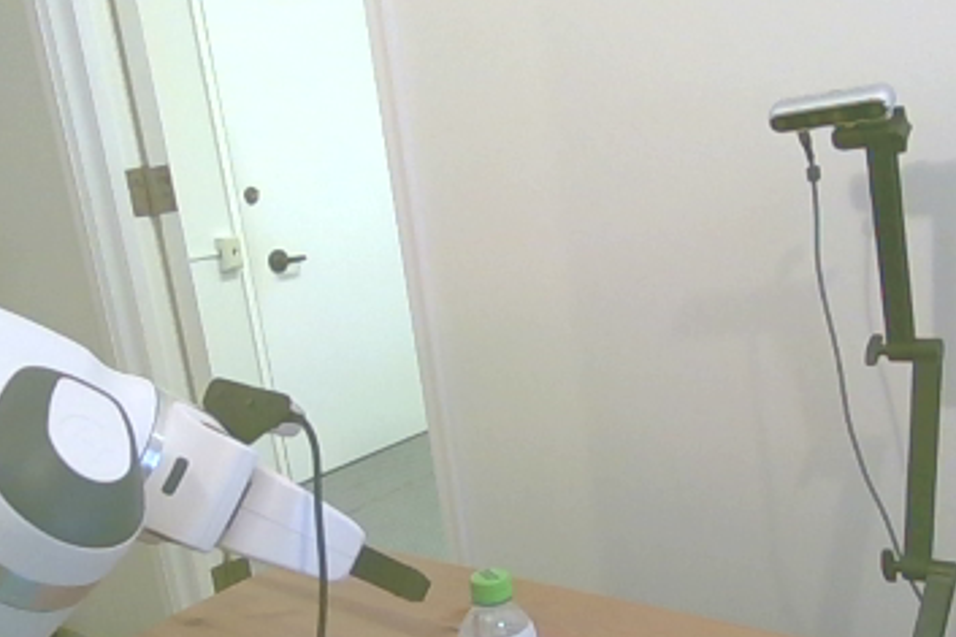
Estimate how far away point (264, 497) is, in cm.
59.2
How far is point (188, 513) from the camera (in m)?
0.58
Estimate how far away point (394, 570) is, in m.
0.69
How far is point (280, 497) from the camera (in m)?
0.59
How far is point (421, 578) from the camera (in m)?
0.71
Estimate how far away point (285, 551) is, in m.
0.59
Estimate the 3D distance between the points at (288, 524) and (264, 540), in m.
0.02
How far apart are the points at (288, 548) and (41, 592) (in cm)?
13.3
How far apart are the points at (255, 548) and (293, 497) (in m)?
0.04
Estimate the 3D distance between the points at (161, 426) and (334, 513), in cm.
10.8
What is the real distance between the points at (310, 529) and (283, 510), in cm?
1.9
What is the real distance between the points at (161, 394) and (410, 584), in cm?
20.5
